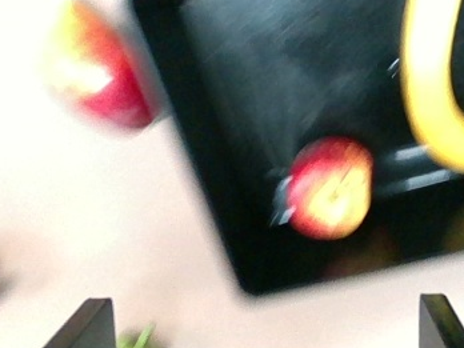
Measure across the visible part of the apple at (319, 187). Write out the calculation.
Physical size ≈ 6.8 cm
Opposite edges: (284, 186), (371, 190)
Size in pixels = √((371 − 284)² + (190 − 186)²) = 87 px
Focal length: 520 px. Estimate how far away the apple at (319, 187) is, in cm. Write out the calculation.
Depth = focal length × physical size ÷ size in pixels = 520 × 6.8 ÷ 87 = 40.6 cm
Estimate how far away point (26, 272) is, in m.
0.509
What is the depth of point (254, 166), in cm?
46.1
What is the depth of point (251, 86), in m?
0.437
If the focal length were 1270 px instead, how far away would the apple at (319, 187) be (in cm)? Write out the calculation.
Depth = focal length × physical size ÷ size in pixels = 1270 × 6.8 ÷ 87 = 99.3 cm
